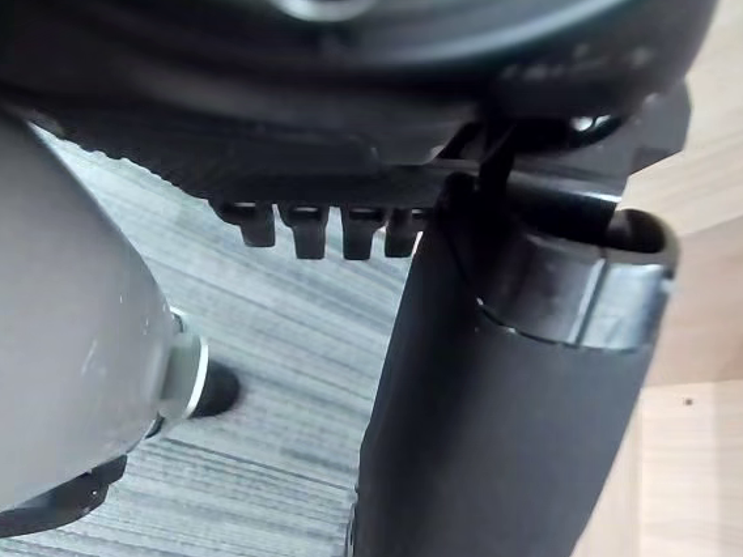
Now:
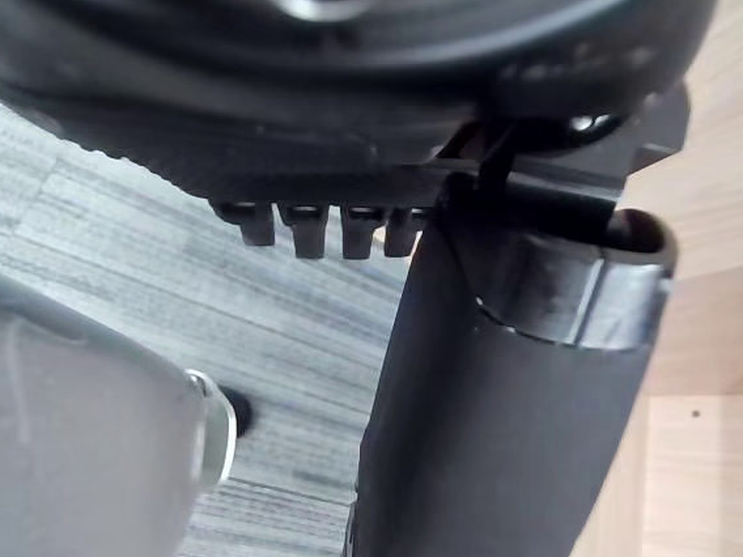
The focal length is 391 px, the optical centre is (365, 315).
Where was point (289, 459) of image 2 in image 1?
[277, 436]
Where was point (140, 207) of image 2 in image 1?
[133, 179]
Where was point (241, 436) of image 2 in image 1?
[227, 410]
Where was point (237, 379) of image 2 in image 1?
[225, 353]
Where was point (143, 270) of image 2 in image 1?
[133, 239]
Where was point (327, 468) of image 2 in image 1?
[316, 447]
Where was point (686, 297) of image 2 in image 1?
hidden
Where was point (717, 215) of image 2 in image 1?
[700, 168]
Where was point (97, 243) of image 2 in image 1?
hidden
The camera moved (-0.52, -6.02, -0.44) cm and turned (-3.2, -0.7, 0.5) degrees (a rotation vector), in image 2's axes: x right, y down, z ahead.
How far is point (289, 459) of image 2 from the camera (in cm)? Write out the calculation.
In image 1: (277, 436)
Lens distortion: small
With the camera's turn undone = (277, 436) rotated by (3.2, 0.7, -0.5) degrees = (284, 413)
Parallax in y = 413 - 459 = -46 px
Pixels from centre = 413 - 315 = 98 px
Depth = (focal length × move down - pixels from centre × move ahead) / parallax = (391 × (-6.02) - 98 × (-0.44)) / (-46) = (-2353.82 - (-43.12)) / (-46) = -2310.7 / (-46) = 50.2 cm
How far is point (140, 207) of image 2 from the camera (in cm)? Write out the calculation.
In image 1: (133, 179)
Lens distortion: small
With the camera's turn undone = (133, 179) rotated by (3.2, 0.7, -0.5) degrees = (133, 157)
Parallax in y = 157 - 207 = -50 px
Pixels from centre = 157 - 315 = -158 px
Depth = (focal length × move down - pixels from centre × move ahead) / parallax = (391 × (-6.02) - (-158) × (-0.44)) / (-50) = (-2353.82 - 69.52) / (-50) = -2423.34 / (-50) = 48.5 cm
